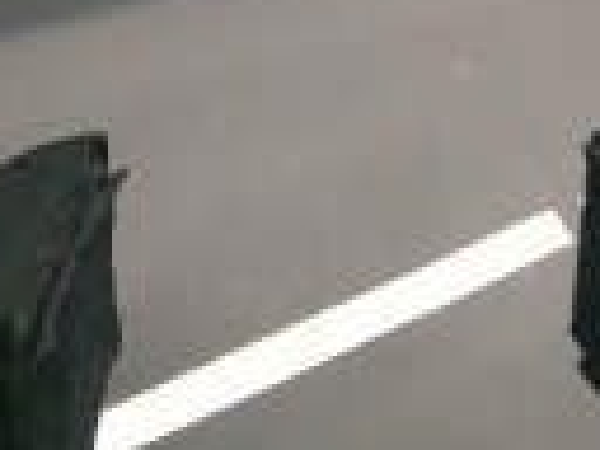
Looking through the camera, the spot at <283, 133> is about 5.6 inches away.
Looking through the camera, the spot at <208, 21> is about 5.9 inches away.
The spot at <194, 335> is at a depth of 4.9 inches.
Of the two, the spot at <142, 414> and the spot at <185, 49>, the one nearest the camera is the spot at <142, 414>.
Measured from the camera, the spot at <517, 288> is 5.5 inches away.
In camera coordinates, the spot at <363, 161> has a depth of 5.6 inches.
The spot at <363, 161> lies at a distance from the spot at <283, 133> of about 0.5 inches.
